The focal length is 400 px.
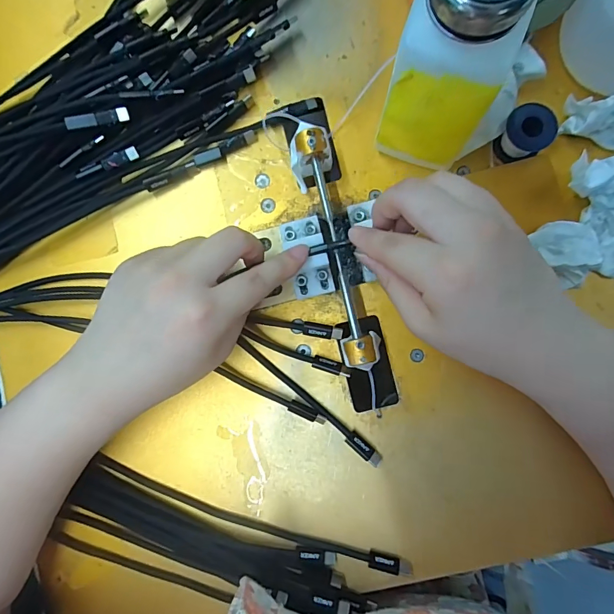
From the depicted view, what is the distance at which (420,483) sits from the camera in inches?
10.14

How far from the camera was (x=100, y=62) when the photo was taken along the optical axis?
0.888 feet

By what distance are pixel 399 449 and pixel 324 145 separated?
0.200 meters

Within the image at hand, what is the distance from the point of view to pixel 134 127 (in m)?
0.264

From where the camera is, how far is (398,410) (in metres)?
0.261

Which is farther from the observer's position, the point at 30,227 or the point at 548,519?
the point at 30,227

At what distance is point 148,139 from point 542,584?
55.0cm

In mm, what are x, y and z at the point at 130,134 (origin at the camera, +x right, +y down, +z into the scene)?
(-118, -115, 264)

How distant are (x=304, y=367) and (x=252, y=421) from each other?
5.1cm

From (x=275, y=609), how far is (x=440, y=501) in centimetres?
11.8

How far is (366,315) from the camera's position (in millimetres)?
265

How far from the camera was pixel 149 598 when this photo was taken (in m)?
0.285

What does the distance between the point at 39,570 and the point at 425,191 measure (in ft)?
1.138

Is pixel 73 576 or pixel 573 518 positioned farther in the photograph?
pixel 73 576

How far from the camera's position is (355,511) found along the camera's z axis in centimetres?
25.9

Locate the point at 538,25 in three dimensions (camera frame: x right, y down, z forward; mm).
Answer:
(143, -174, 245)

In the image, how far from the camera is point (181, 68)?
0.269 metres

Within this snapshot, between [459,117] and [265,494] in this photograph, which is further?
[265,494]

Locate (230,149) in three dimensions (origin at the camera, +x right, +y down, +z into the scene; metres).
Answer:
(-0.053, -0.108, 0.272)

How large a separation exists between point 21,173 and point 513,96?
1.062 feet

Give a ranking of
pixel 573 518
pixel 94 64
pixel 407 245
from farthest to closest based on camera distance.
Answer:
pixel 94 64
pixel 573 518
pixel 407 245

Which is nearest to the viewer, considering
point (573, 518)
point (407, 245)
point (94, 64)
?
point (407, 245)

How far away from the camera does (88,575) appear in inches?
10.84
